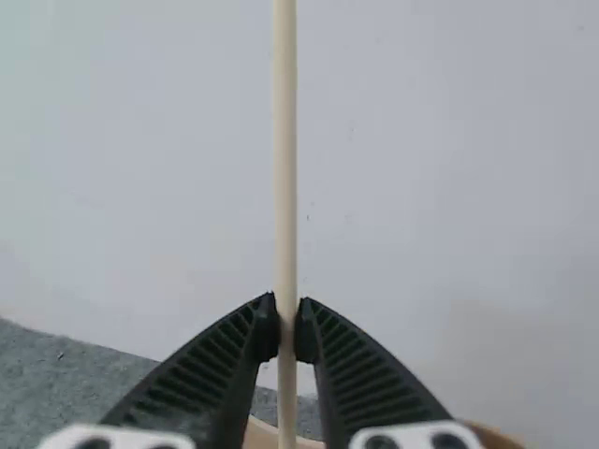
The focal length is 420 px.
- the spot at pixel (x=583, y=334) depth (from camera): 26.5 cm
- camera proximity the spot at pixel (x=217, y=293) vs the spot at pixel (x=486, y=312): the spot at pixel (x=486, y=312)
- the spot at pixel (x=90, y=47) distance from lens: 29.5 cm
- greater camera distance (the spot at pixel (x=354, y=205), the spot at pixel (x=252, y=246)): the spot at pixel (x=252, y=246)
